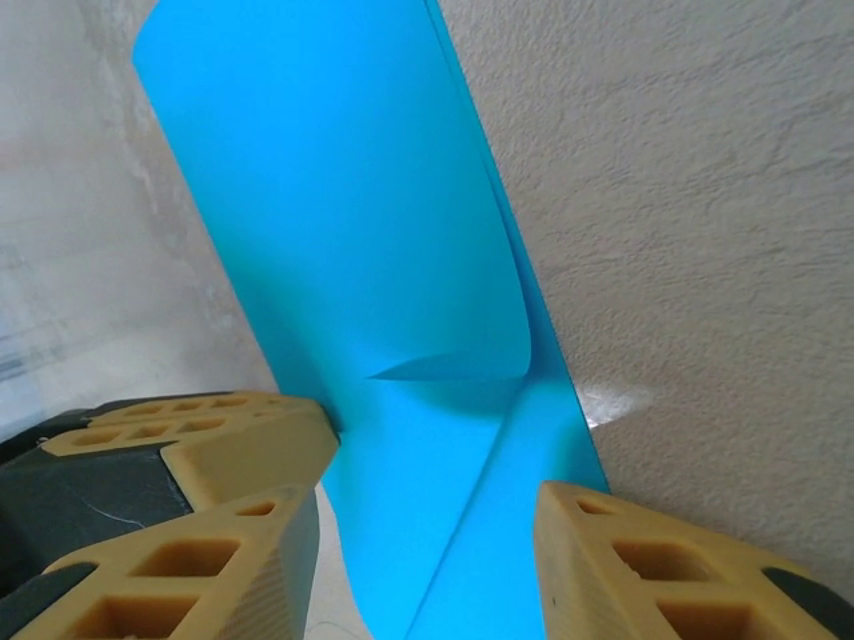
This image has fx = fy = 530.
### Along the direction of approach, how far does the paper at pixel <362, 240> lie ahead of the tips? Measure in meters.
0.037

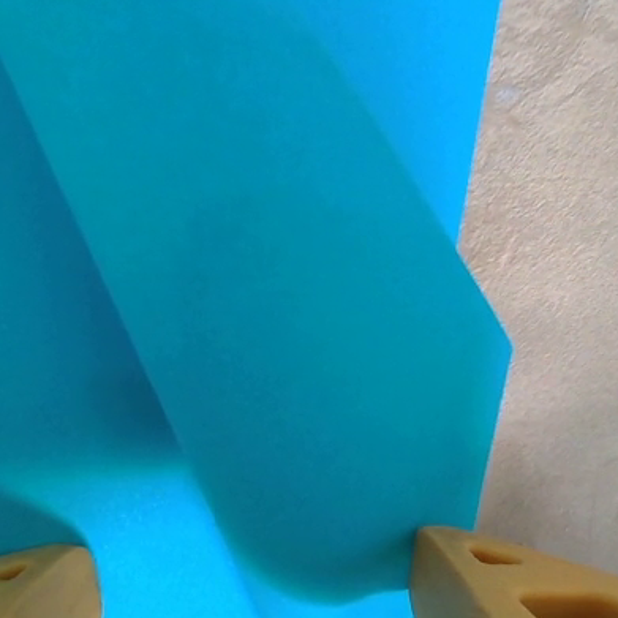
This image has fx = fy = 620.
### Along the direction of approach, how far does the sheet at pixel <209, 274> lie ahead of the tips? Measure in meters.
0.010

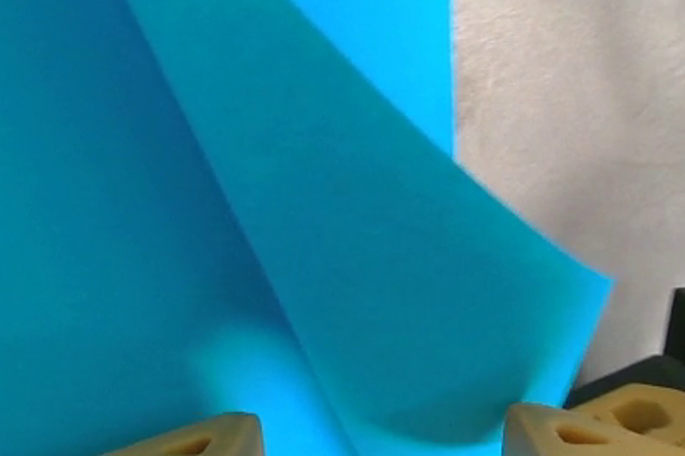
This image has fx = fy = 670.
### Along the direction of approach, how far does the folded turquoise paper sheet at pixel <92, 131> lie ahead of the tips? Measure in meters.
0.009

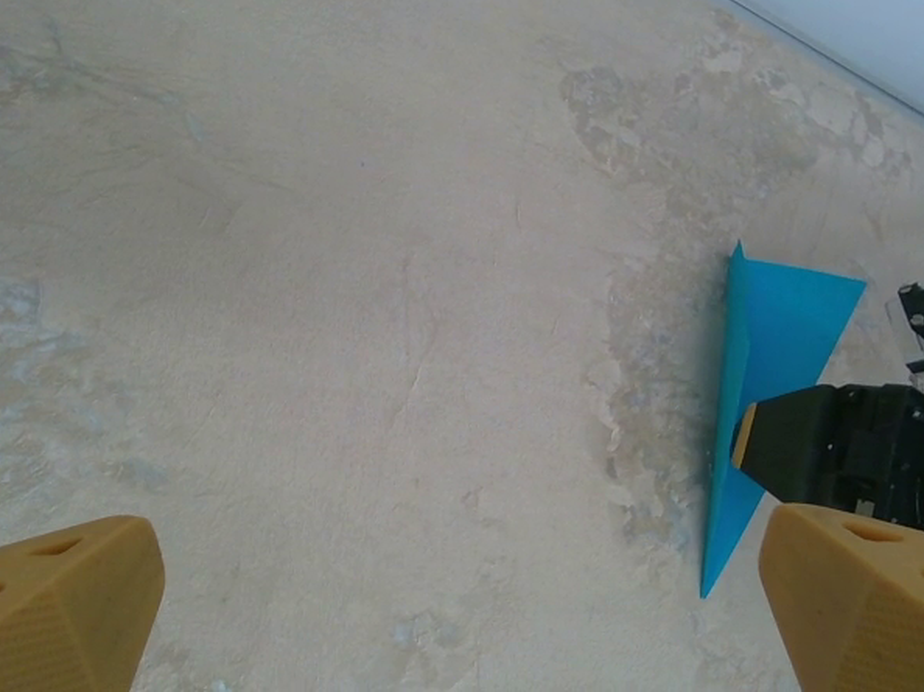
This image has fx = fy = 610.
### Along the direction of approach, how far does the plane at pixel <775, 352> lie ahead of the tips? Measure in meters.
0.247

